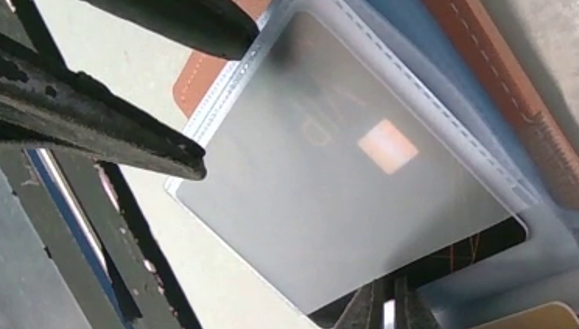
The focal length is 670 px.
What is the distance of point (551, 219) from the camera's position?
0.351ft

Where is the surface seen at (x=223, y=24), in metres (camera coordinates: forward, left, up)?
(0.124, 0.011, 0.024)

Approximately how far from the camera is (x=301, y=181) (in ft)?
0.487

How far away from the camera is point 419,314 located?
11.7 cm

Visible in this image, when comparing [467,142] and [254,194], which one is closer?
[467,142]

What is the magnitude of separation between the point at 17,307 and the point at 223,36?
0.463 metres

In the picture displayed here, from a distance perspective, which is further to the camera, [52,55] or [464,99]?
[52,55]

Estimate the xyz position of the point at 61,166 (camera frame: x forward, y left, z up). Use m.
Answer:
(0.300, 0.094, -0.002)

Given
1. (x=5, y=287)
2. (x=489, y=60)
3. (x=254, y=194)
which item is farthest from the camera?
(x=5, y=287)

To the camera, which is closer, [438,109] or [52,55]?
[438,109]

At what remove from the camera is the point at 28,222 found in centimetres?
37.6

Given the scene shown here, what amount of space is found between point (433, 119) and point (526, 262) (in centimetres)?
3.1

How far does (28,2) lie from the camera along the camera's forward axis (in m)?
0.259

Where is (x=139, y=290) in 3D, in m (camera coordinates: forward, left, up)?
(0.301, 0.064, -0.055)

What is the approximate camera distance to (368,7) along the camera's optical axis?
0.114 m

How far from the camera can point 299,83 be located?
0.431 ft

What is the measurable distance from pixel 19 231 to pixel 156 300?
14.7 cm

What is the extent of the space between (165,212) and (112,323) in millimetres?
129

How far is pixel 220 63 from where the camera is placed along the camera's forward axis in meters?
0.170

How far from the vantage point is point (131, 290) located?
309mm

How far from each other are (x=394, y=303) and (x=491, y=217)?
3.1cm

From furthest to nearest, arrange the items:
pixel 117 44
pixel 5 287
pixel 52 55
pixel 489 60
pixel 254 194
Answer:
pixel 5 287, pixel 52 55, pixel 117 44, pixel 254 194, pixel 489 60
